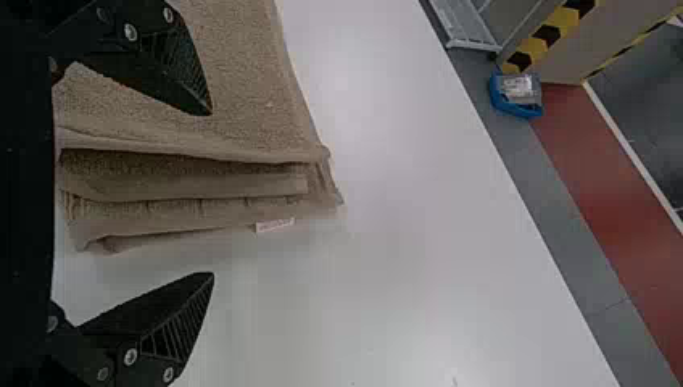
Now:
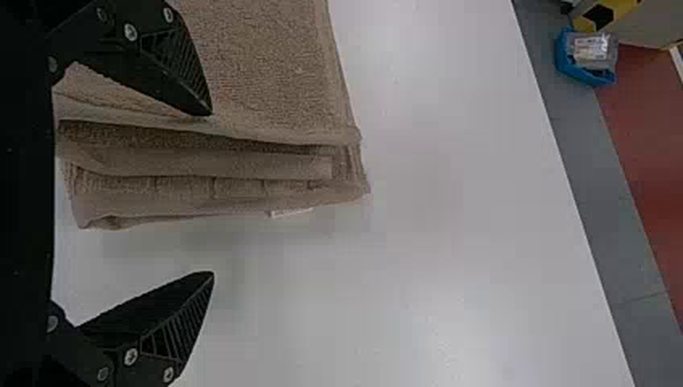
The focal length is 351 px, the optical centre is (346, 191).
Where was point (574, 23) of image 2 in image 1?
[501, 67]
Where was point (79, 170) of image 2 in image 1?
[76, 198]
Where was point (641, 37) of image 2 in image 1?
[558, 76]
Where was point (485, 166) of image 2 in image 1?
[440, 176]
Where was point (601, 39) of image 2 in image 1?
[525, 79]
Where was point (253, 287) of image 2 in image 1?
[245, 297]
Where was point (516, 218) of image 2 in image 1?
[474, 218]
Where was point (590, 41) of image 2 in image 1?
[517, 81]
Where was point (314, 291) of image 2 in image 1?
[303, 296]
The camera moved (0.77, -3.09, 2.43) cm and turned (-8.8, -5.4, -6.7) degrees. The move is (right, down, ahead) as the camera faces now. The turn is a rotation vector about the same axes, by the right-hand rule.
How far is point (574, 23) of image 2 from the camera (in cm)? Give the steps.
Same point in image 1: (501, 67)
Lens distortion: small
With the camera's turn undone = (501, 67) rotated by (8.8, 5.4, 6.7) degrees = (574, 18)
Parallax in y = 18 − 23 = -5 px, too small to triangulate
Depth ≈ 184.6 cm
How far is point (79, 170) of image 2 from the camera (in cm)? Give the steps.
Same point in image 1: (76, 198)
Lens distortion: small
With the camera's turn undone = (76, 198) rotated by (8.8, 5.4, 6.7) degrees = (126, 117)
Parallax in y = 117 − 170 = -53 px
Pixels from centre = 117 − 191 = -74 px
Depth = (focal length × move down − pixels from centre × move ahead) ÷ parallax = (351 × (-3.09) − (-74) × 2.43) ÷ (-53) = (-1084.59 − (-179.82)) ÷ (-53) = -904.77 ÷ (-53) = 17.1 cm
